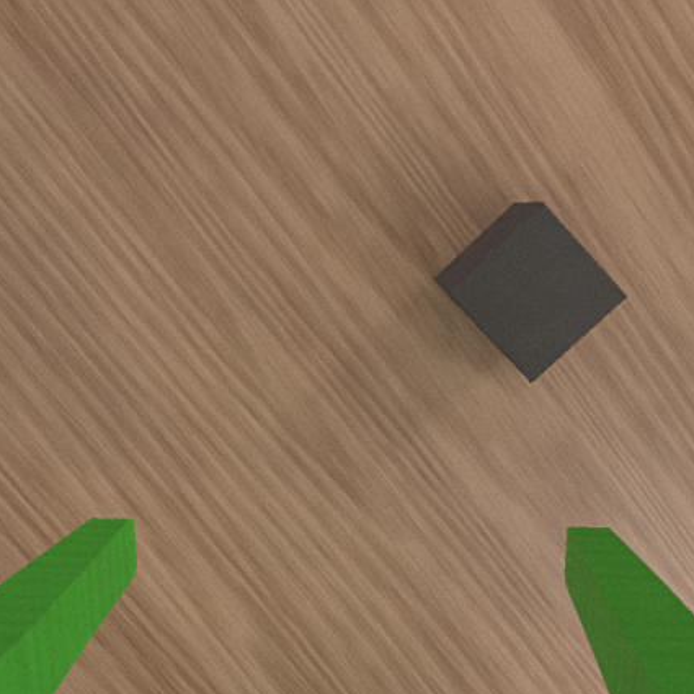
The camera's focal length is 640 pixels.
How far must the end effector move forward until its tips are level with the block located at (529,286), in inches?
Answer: Close to 0.3 inches.
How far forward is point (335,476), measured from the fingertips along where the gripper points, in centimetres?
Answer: Point (335,476) is 3.0 centimetres ahead.
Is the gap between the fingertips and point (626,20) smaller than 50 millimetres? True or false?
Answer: False.
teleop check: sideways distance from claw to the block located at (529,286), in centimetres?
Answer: For the block located at (529,286): 3.3 centimetres to the right.
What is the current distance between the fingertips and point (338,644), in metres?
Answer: 0.051 metres away.
